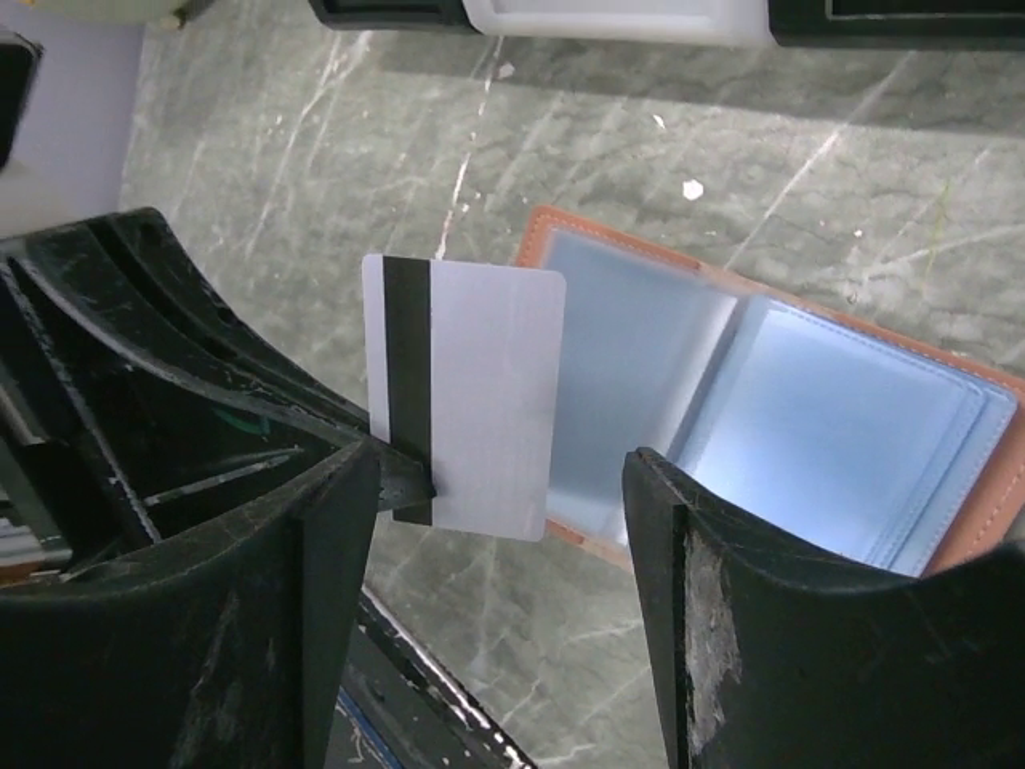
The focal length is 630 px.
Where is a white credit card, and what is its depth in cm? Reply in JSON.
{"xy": [465, 337], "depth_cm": 16.7}
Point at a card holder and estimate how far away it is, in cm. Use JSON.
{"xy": [963, 473], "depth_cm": 14.7}
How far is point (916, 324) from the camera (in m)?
0.165
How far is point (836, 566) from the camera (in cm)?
7.5
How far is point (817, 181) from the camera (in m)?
0.184
